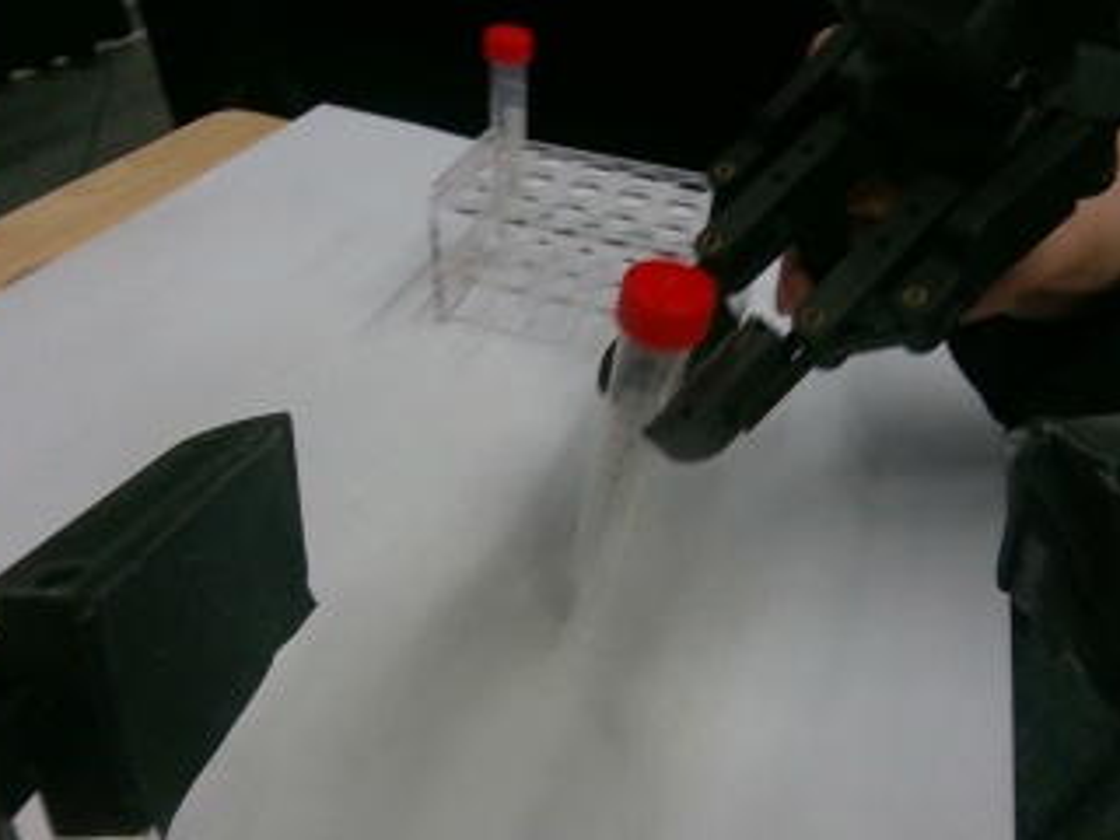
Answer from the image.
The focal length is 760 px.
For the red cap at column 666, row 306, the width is 2.1 centimeters.
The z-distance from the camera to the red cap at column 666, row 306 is 16.2 centimeters.
